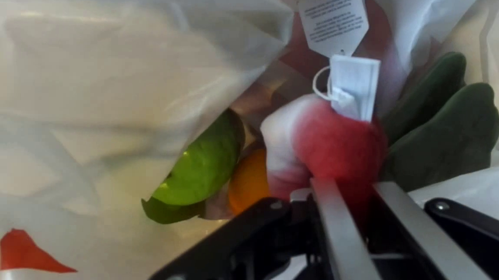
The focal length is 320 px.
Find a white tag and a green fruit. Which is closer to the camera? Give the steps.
White tag: pixel (356, 84), depth: about 12.7 cm
Green fruit: pixel (204, 169), depth: about 20.7 cm
Comparison: 12.7 < 20.7
Closer to the camera: white tag
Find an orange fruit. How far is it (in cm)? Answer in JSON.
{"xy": [249, 182], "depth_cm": 22.0}
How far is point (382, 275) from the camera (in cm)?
7.5
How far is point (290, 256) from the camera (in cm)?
12.1
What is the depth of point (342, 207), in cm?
10.8
